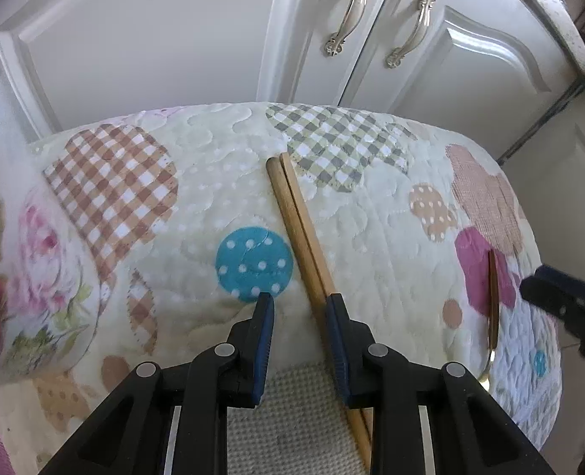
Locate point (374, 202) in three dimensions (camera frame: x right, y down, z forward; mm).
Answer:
(55, -24, 169)

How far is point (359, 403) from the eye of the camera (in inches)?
2.57

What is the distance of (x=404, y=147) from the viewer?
0.199m

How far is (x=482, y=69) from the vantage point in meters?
0.222

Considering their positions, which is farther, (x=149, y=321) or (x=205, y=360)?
(x=149, y=321)

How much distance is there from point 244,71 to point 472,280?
0.903ft

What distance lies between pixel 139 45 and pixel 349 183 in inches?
8.76

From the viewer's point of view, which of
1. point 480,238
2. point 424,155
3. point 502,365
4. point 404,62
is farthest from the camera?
point 404,62

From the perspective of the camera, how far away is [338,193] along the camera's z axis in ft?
0.543

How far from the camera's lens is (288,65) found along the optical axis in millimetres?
223

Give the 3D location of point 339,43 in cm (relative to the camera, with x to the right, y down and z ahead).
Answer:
(4.5, -18.8, 19.8)

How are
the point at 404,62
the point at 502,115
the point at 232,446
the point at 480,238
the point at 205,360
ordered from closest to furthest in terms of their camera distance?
the point at 205,360 → the point at 232,446 → the point at 480,238 → the point at 404,62 → the point at 502,115

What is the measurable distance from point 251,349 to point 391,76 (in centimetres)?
30.9

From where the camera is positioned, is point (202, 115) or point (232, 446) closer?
point (232, 446)

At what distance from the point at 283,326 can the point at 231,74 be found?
23.2 cm

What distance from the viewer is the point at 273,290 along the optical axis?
5.19 inches

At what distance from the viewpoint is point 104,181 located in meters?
0.135

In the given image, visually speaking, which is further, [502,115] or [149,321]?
[502,115]

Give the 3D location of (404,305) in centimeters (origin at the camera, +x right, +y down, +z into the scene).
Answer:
(6.8, 4.1, 14.3)

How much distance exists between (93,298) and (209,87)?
22.1 cm

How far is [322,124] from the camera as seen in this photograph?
0.617 ft

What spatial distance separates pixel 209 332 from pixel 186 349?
0.57 inches

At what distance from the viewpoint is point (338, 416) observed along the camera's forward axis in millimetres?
109
